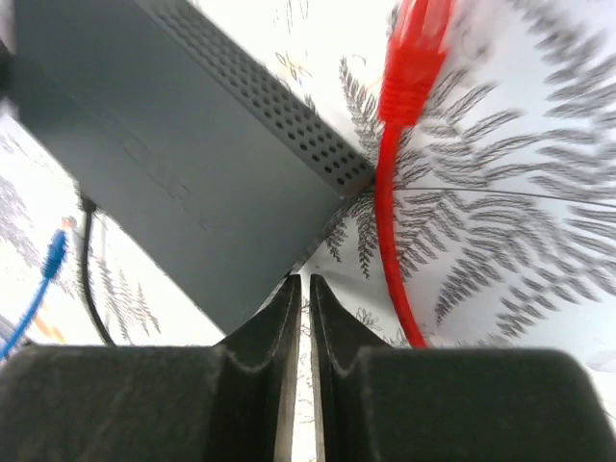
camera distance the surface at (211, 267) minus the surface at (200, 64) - 3.3cm
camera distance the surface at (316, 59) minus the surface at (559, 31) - 3.3cm
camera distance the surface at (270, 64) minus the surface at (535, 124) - 3.3cm
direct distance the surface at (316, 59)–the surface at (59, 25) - 10.0cm
